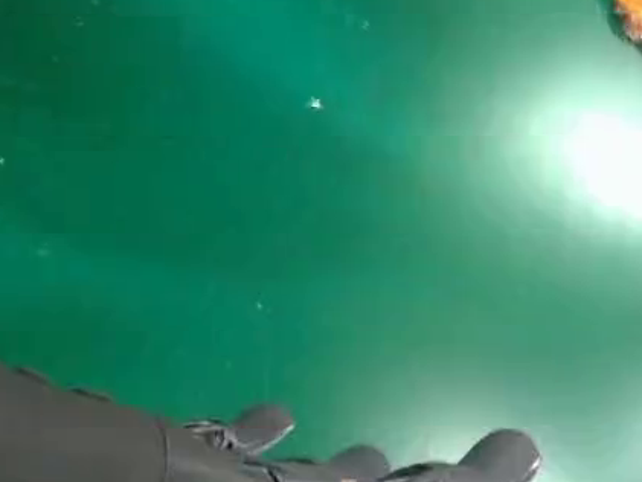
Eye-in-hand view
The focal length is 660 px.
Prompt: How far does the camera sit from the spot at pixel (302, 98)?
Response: ~29.3cm.

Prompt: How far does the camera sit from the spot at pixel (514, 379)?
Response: ~45.1cm.

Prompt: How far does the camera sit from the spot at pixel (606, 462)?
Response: ~58.9cm.

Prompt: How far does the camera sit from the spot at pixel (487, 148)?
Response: ~38.7cm.

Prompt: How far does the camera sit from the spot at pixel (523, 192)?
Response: ~42.0cm.

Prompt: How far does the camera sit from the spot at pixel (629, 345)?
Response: ~57.5cm.

